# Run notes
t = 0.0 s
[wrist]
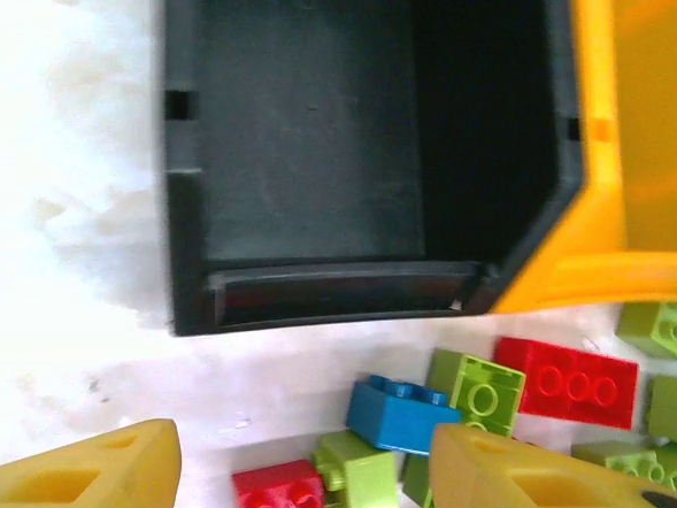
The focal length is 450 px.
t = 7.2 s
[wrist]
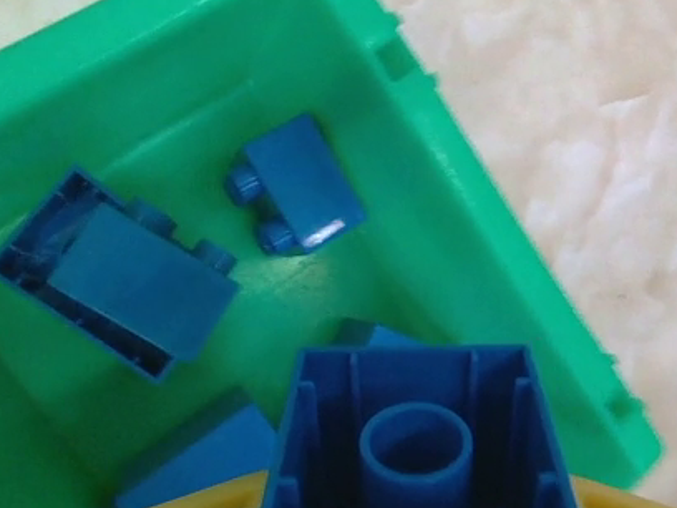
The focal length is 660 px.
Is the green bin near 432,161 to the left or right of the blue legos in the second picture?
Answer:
Right
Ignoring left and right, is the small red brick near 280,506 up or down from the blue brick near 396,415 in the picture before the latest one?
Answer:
Down
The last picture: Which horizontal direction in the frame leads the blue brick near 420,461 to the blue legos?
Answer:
Left
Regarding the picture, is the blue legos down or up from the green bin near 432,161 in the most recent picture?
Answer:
Down
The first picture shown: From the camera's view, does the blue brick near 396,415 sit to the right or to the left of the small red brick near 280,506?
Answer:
Right
